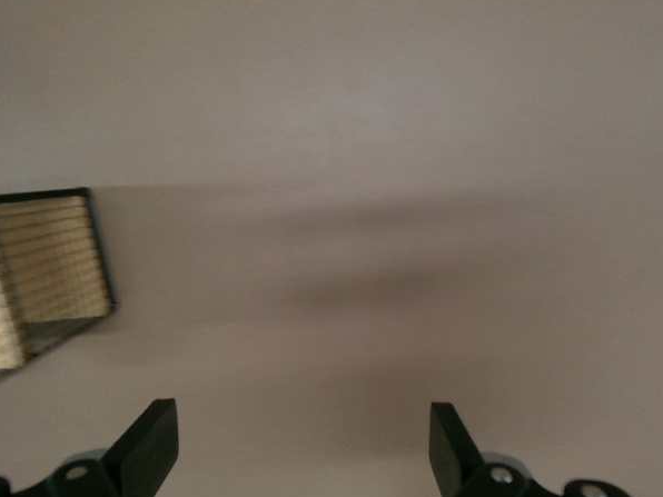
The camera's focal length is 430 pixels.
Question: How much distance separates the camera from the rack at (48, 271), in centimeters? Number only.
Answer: 45.3

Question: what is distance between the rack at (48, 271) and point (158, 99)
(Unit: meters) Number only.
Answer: 0.225

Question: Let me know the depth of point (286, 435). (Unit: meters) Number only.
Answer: 0.574

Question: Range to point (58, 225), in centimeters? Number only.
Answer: 47.7

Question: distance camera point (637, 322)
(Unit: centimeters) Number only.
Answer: 50.9

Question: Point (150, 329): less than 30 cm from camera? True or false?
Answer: False.

